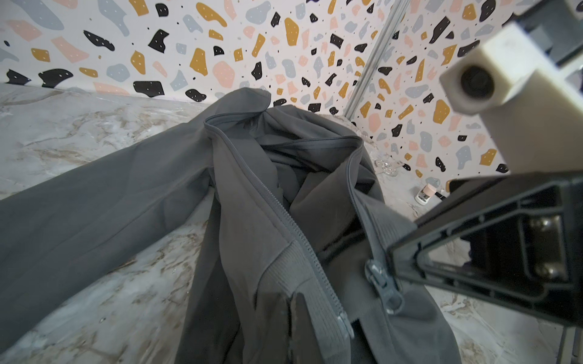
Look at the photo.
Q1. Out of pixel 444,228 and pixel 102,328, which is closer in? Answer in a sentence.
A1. Pixel 444,228 is nearer the lens.

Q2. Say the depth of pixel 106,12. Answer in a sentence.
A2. That's 0.370 m.

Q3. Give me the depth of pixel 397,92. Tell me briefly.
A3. Close to 0.683 m.

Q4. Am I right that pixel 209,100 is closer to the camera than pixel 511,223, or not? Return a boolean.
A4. False

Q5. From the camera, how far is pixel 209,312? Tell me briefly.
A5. Roughly 0.198 m from the viewpoint.

